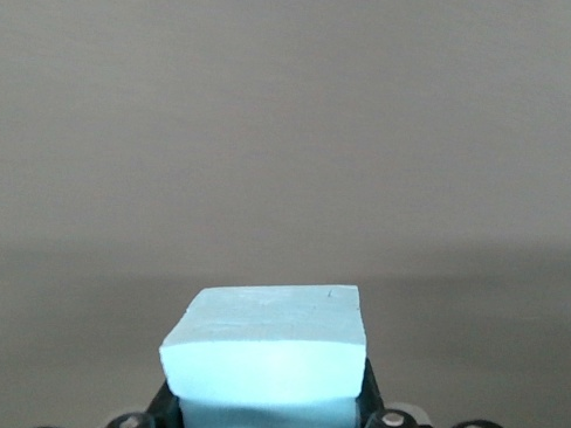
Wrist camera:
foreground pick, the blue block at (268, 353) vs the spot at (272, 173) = The blue block at (268, 353)
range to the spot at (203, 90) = 13 inches
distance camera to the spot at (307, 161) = 14 inches
